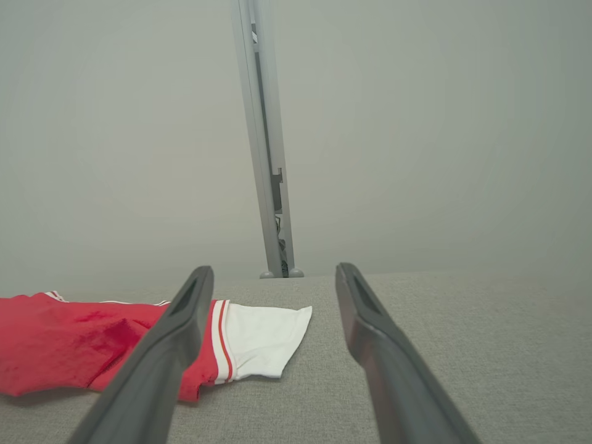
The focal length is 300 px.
The garment near <61, 343> to pixel <523, 286>, how far? In centimetres, please. Write numbers in words.
Answer: fifty-three centimetres
Estimate the distance that separates pixel <4, 337> and pixel <12, 66>. In centimetres, please. Write numbers in words.
Answer: seventy centimetres
Does the garment near <61, 343> lie farther from the camera than pixel <9, 257>? True or false?
Answer: false
Pixel <4, 337> is how far from the camera? In centimetres, please. Write numbers in words.
Answer: twenty-five centimetres
Is pixel <523, 286> nearer to the point the photo was taken from than pixel <245, 206>? True or false?
Answer: true
